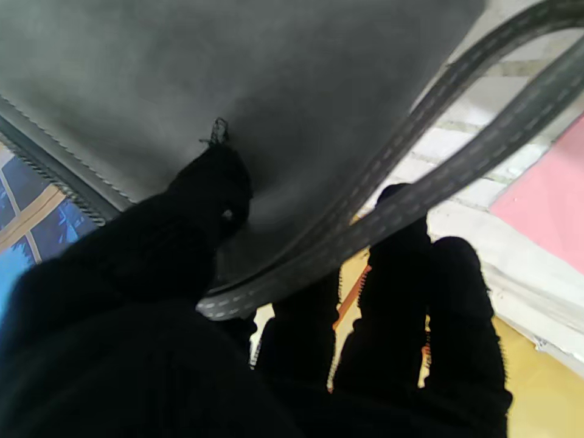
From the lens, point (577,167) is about 184 millimeters away.
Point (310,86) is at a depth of 122 millimeters.
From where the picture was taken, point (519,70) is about 164 millimeters away.
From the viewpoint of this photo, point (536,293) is 329 millimeters away.
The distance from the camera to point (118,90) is 132 millimeters.
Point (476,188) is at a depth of 264 millimeters.
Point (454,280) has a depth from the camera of 109 millimeters.
